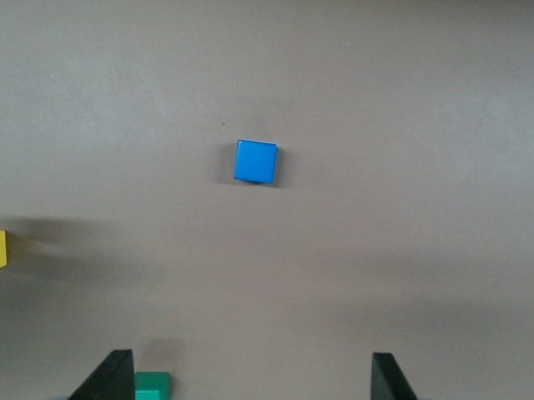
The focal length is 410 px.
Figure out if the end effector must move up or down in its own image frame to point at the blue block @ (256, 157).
Up
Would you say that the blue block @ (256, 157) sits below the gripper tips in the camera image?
No
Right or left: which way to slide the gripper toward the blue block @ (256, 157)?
Left
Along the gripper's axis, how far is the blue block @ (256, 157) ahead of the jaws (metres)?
0.358 meters
